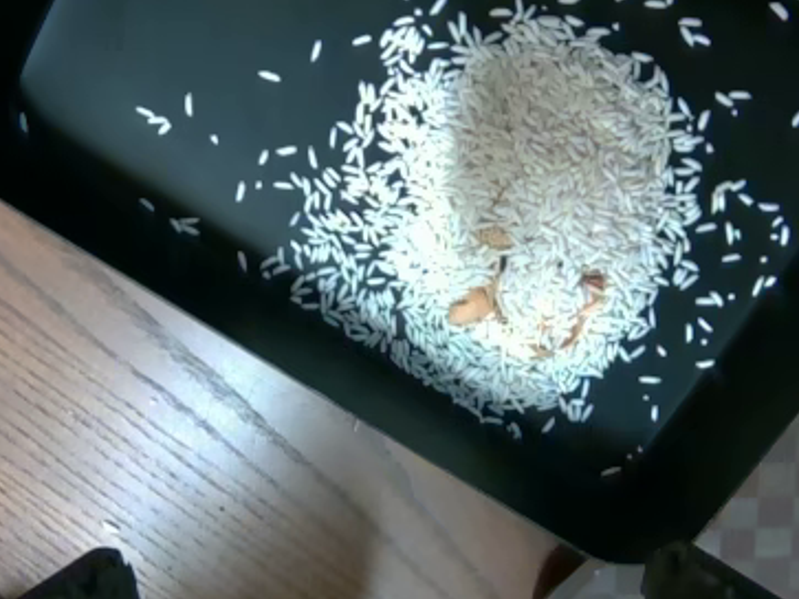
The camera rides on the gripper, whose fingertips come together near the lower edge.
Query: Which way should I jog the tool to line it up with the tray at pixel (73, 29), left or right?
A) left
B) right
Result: A
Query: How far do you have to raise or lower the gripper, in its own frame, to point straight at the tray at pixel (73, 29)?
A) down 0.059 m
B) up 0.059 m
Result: B
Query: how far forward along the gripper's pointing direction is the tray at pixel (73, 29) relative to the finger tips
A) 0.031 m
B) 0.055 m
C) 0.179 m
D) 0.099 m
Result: C
